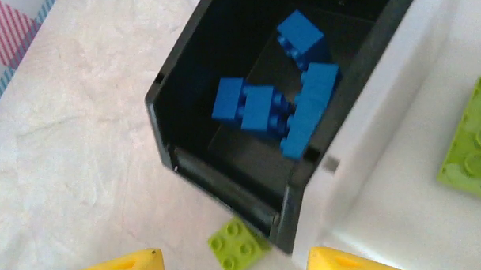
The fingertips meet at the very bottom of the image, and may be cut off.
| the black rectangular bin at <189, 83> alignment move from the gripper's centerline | 3.0 cm to the left and 1.7 cm up |
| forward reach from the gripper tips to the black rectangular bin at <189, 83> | 14.4 cm |
